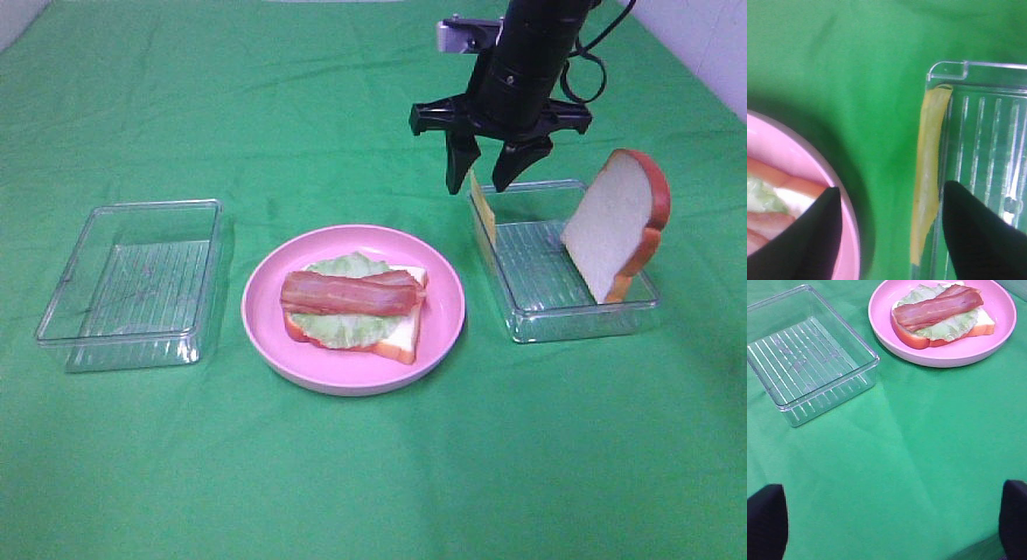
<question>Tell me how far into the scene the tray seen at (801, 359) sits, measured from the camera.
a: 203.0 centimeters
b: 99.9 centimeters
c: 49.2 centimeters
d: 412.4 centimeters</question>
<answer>c</answer>
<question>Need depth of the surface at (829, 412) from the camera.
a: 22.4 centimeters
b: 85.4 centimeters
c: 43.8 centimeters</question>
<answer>c</answer>
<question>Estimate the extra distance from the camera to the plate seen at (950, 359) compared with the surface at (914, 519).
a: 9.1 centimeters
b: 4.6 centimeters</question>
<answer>a</answer>
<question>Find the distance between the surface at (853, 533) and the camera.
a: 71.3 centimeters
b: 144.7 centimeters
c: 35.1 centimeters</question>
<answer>c</answer>
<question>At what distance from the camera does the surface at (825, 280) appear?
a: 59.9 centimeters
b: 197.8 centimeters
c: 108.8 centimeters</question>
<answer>a</answer>
